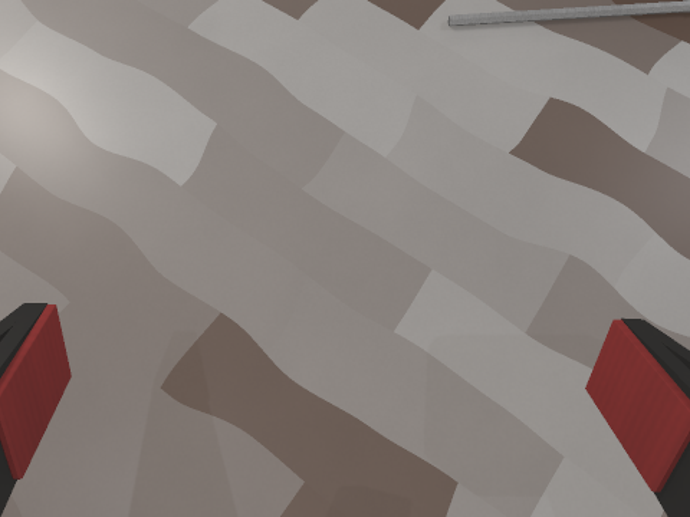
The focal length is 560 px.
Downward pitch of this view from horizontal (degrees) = 70
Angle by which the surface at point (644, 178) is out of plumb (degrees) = 90
